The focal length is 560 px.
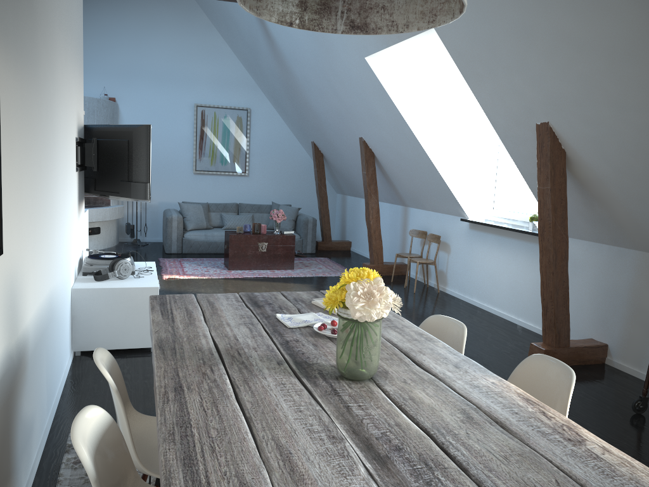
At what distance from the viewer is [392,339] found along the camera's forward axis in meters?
2.29

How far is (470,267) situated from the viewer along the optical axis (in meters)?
6.41

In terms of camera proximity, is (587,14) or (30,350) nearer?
(30,350)

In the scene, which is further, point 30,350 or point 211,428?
point 30,350

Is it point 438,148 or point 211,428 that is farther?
point 438,148

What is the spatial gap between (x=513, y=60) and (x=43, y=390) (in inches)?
141

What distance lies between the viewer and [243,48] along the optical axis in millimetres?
9112

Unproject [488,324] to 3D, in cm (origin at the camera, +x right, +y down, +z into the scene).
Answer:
(162, 80, 555)

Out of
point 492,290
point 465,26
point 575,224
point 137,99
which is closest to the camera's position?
point 465,26

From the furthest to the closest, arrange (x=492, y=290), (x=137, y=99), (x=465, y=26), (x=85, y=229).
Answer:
(x=137, y=99) > (x=492, y=290) > (x=85, y=229) > (x=465, y=26)

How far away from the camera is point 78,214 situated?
4481mm

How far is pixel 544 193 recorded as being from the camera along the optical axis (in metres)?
4.22

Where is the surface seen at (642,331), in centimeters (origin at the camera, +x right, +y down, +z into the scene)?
(239, 67, 423)

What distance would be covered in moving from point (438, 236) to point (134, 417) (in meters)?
5.23

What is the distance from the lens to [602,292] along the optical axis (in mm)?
4594

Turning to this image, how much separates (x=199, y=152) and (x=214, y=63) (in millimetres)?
1554

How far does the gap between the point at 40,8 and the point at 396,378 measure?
2424mm

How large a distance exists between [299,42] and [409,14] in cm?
528

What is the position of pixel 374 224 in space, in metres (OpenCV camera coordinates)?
(0.69, -0.26, 7.67)

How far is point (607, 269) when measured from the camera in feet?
14.9

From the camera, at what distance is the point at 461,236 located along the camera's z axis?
21.7 feet

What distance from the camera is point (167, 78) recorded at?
949 cm

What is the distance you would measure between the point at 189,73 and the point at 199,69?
18 centimetres
